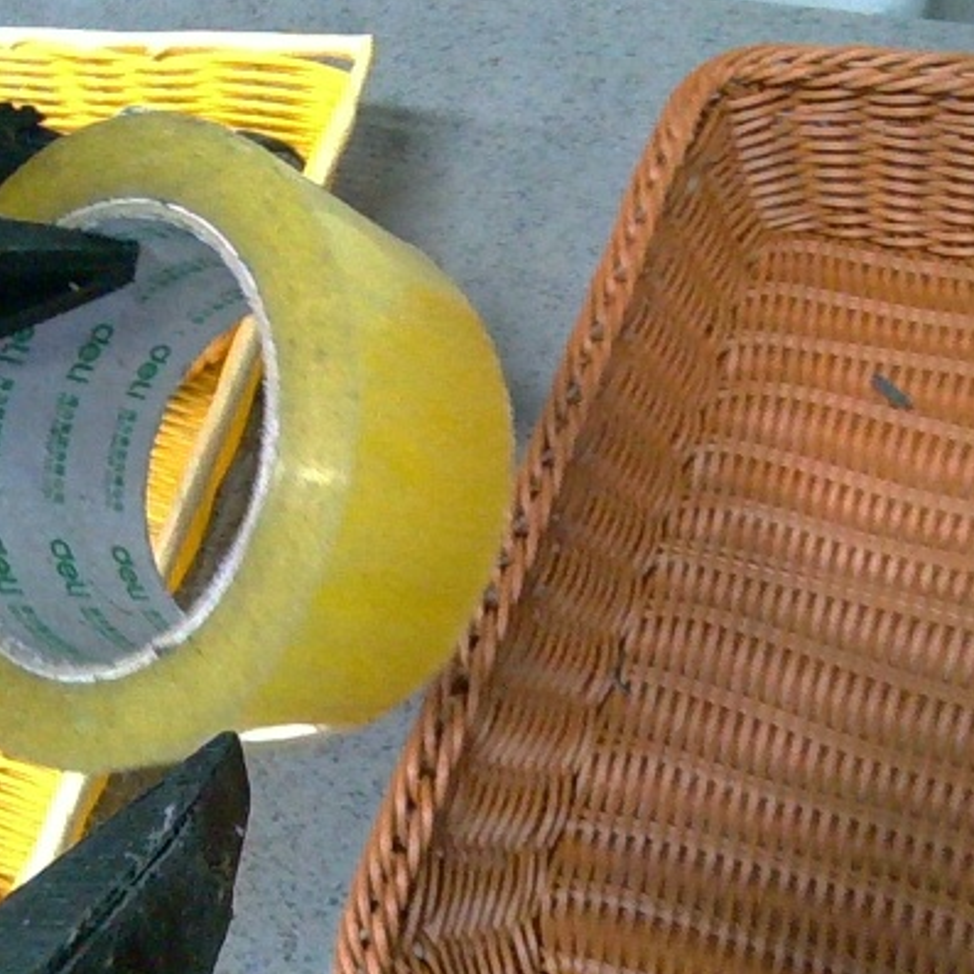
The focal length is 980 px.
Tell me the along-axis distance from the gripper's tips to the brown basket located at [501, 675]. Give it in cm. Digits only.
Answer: 14.2
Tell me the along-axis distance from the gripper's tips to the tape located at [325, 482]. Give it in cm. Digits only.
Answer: 5.1
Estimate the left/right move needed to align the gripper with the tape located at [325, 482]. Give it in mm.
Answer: left: 40
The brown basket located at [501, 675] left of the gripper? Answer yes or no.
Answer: Yes
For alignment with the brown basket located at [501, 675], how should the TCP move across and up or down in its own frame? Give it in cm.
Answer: left: 2.2 and down: 10.0
